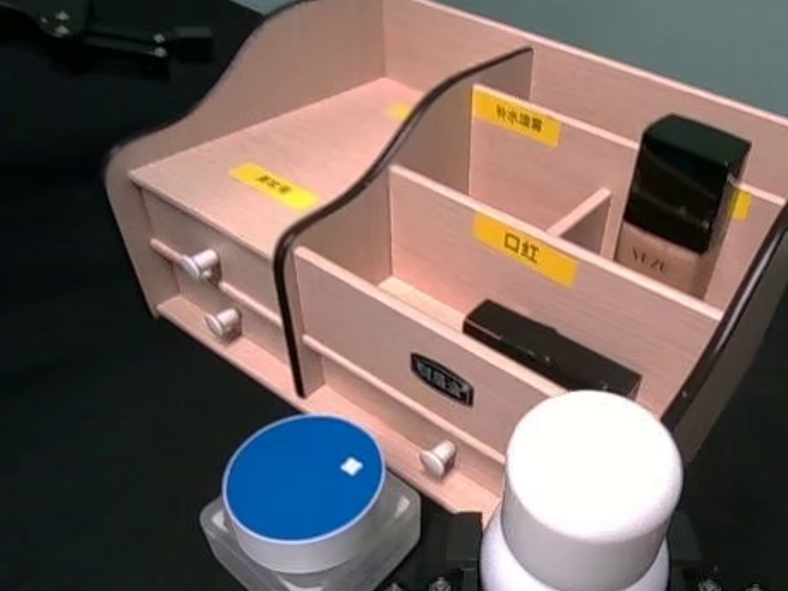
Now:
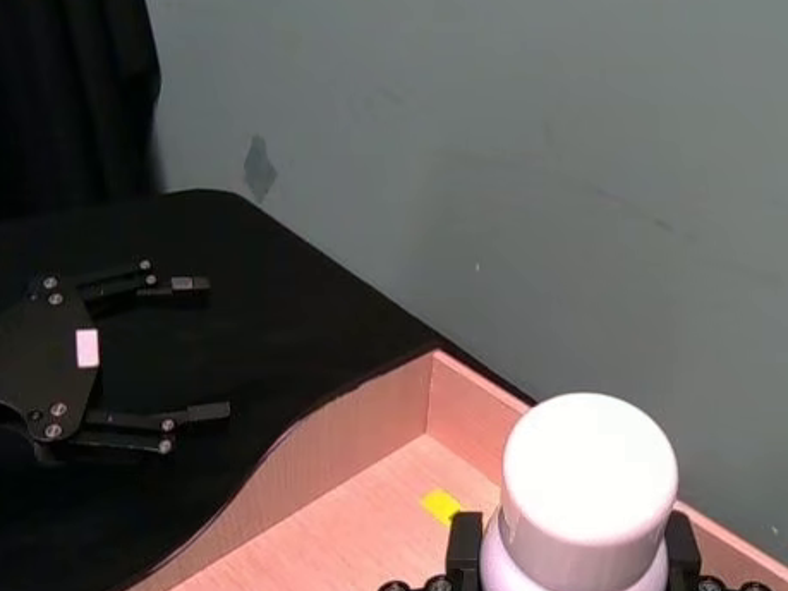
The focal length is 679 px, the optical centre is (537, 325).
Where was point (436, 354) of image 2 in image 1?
out of view
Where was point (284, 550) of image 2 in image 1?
[275, 132]
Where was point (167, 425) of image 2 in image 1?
[158, 38]
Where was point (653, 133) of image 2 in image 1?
out of view
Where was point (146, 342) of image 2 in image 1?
[121, 83]
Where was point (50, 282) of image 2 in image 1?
out of view
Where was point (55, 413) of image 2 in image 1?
[61, 18]
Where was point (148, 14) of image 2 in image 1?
out of view
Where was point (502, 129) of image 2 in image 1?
out of view
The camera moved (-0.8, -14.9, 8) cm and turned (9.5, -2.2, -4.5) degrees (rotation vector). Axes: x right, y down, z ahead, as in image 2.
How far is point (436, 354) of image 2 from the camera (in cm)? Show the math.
In image 1: out of view, so can't triangulate
Estimated depth ≈ 34.3 cm
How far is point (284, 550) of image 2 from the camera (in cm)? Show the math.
In image 1: (275, 132)
Lens distortion: small
With the camera's turn undone = (275, 132) rotated by (-9.5, 2.2, 4.5) degrees = (324, 233)
Parallax in y = 233 - 550 = -317 px
Pixels from centre = 233 - 325 = -92 px
Depth = (focal length * move down - pixels from centre * move ahead) / parallax = (679 * (-14.9) - (-92) * 8) / (-317) = (-10117.1 - (-736)) / (-317) = -9381.1 / (-317) = 29.6 cm
